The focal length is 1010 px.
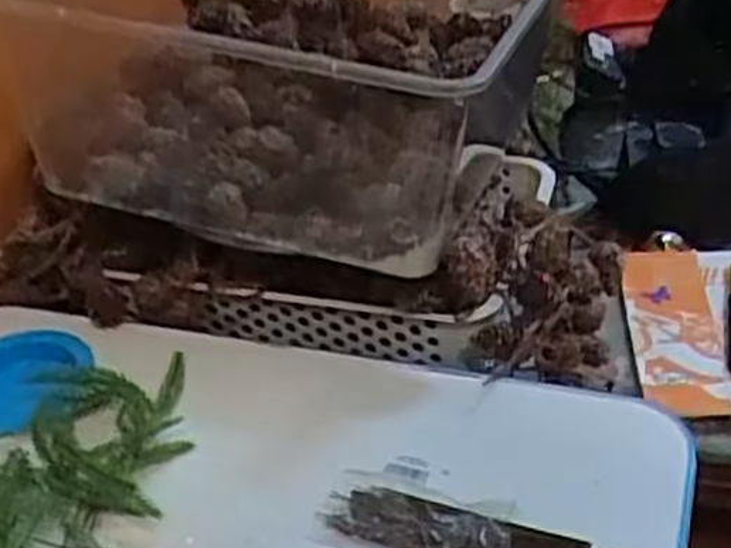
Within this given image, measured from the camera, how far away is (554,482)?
50.9 centimetres

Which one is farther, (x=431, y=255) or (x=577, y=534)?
(x=431, y=255)

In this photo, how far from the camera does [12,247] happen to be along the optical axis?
688 mm

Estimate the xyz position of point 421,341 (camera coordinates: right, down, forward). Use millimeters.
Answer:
(36, 43, 643)

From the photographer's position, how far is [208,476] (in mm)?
543

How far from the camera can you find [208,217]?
606 millimetres

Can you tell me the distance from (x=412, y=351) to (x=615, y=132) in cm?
45.3

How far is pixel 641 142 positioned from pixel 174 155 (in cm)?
41.7

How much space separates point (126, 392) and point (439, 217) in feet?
0.66

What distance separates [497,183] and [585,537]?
343 mm

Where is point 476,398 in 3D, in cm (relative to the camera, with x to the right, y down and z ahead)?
(6.2, 6.9, 56.1)

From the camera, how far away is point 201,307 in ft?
2.22

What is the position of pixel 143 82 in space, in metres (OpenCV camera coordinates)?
(-0.144, -0.125, 0.672)

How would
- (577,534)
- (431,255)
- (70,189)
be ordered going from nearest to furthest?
(577,534)
(431,255)
(70,189)

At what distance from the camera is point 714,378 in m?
0.70

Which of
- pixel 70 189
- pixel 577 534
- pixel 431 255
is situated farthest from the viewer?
pixel 70 189

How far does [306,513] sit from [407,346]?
0.16 m

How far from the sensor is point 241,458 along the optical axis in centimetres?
55.8

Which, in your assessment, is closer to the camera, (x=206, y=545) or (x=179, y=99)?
(x=206, y=545)

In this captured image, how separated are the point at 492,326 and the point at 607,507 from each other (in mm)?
152

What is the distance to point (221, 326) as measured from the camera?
0.70m

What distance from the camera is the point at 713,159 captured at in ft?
2.86

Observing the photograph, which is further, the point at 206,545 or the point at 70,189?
the point at 70,189
